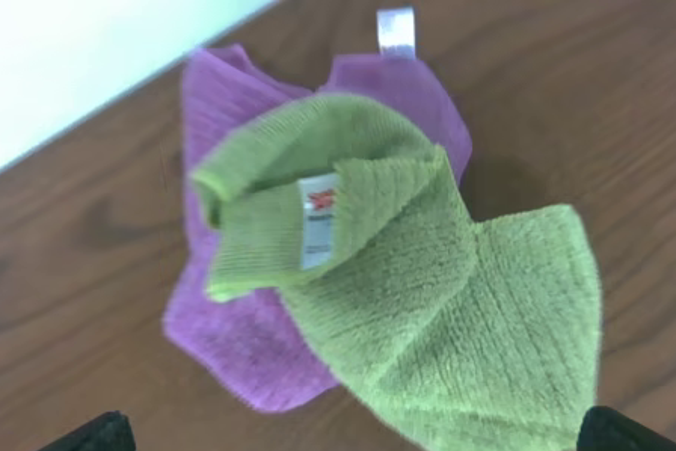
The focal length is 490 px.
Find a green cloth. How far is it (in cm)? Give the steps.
Pixel: (444, 311)
Edges: (229, 136), (593, 397)
Size in pixels = sqrt((593 - 229)^2 + (397 - 136)^2) = 448 px
Actual size ≈ 17.8 cm
Distance from the camera = focal length * actual size / size in pixels = 490 * 17.8 / 448 = 19.5 cm
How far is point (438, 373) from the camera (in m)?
0.188
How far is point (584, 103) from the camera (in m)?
0.286
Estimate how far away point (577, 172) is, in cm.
27.5
